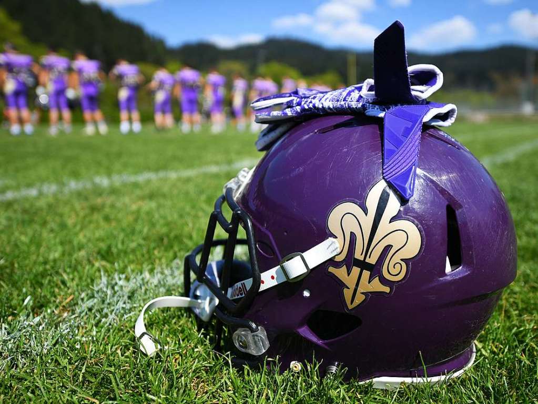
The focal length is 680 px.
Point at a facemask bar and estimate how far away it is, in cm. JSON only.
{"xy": [227, 261], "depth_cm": 66.1}
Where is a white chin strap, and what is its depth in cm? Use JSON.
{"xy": [239, 289], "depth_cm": 67.6}
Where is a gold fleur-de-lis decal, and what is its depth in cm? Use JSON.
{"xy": [372, 243], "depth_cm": 60.6}
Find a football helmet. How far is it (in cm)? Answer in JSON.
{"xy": [355, 250], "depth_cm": 61.0}
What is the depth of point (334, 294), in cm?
62.7
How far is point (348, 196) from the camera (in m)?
0.61
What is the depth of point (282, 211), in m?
0.64
